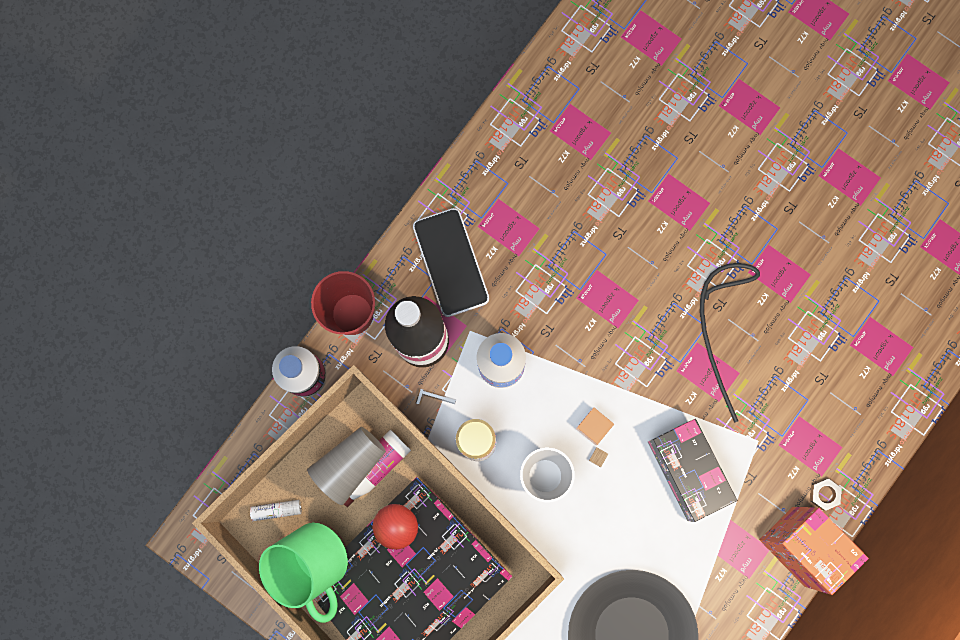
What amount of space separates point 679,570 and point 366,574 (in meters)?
0.440

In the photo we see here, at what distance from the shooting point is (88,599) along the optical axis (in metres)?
2.814

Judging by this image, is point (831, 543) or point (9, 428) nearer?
point (831, 543)

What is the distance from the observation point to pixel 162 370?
2.874 m

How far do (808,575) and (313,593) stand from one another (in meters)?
0.646

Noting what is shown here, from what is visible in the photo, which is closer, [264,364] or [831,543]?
[831,543]

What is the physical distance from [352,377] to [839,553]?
681mm

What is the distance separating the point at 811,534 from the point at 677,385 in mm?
302

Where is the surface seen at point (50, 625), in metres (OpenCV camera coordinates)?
(-0.895, 0.637, 2.809)

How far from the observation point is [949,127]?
1.967 meters

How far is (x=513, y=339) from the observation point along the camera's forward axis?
1.831 m

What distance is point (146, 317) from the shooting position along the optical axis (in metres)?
2.890

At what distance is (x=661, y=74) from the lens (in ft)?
6.518

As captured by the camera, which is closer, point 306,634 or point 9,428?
point 306,634

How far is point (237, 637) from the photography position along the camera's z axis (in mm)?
2798

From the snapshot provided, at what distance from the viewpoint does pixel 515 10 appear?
2962mm

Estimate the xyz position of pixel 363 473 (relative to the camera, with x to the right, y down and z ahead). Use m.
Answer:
(-0.158, 0.208, 1.830)
